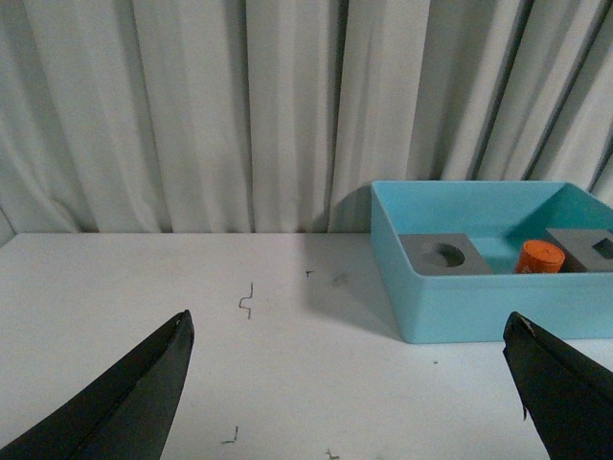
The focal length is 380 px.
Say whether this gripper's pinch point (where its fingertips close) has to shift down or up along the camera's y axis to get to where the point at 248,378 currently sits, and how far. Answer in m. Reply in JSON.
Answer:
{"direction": "down", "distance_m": 0.127}

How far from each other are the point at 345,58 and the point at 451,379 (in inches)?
15.55

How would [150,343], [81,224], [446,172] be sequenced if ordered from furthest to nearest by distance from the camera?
[81,224] → [446,172] → [150,343]

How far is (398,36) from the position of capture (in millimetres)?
462

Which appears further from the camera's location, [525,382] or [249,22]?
[249,22]

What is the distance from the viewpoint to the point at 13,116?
0.52 meters

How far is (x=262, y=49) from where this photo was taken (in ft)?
1.53

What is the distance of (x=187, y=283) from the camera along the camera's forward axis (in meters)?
0.53

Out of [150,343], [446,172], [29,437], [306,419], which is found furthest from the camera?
[446,172]

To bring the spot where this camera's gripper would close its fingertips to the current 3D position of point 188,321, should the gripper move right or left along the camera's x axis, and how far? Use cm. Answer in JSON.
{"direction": "left", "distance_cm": 4.0}

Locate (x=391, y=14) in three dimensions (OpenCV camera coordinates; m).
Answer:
(0.100, -0.260, 0.446)

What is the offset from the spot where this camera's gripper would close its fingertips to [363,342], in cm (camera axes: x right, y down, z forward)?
(5.7, 10.2, 33.9)

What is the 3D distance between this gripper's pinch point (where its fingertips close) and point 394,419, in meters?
0.31

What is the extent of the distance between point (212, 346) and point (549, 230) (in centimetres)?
44.4

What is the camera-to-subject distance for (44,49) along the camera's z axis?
46.3 centimetres

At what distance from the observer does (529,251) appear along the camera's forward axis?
437 mm

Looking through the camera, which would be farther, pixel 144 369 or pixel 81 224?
pixel 81 224

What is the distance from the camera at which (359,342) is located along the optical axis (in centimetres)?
44.0

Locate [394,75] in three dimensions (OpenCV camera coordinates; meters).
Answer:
(0.113, -0.206, 0.489)

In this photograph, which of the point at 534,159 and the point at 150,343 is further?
the point at 534,159

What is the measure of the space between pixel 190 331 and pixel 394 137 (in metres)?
0.50

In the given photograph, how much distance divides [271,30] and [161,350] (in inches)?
18.10

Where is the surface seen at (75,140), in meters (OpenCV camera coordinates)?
(-0.322, -0.133, 0.528)

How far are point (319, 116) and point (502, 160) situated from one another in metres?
0.28

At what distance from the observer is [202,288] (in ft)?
1.70

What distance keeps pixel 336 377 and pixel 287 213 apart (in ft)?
0.96

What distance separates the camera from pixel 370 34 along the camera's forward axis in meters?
0.46
